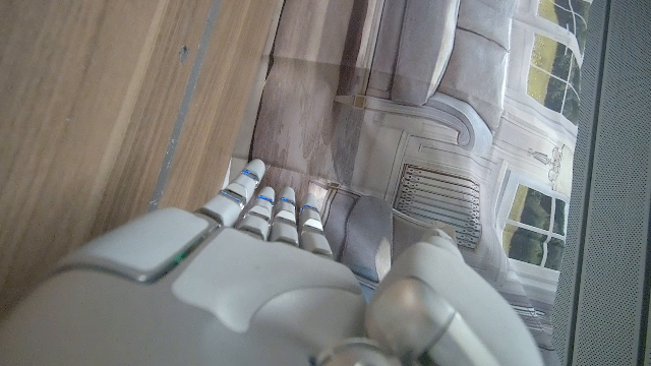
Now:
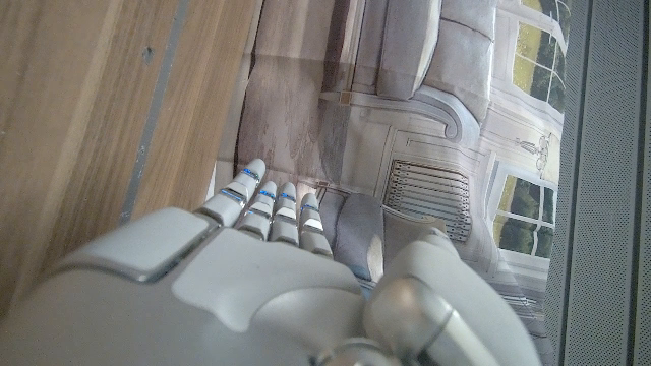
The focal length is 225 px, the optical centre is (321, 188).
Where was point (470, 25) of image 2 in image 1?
[485, 35]
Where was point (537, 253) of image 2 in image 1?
[547, 265]
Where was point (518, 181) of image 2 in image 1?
[529, 191]
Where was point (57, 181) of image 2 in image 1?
[104, 166]
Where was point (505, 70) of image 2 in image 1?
[519, 80]
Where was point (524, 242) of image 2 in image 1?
[533, 253]
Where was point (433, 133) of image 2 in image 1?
[446, 140]
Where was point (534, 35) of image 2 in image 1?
[550, 46]
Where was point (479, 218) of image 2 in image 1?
[489, 226]
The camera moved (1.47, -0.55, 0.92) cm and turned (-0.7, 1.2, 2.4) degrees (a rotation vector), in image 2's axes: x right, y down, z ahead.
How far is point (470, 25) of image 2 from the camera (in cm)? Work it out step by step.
In image 1: (485, 35)
Lens distortion: small, but non-square pixels can throw off triangulation
Estimated depth ≈ 50.7 cm
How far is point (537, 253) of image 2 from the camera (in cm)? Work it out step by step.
In image 1: (547, 265)
Lens distortion: small
Corrected for the turn = (547, 265) rotated by (0.7, -1.2, -2.4) degrees = (540, 251)
Disparity in x = 540 - 537 = 3 px, too small to triangulate
Estimated depth ≈ 56.2 cm
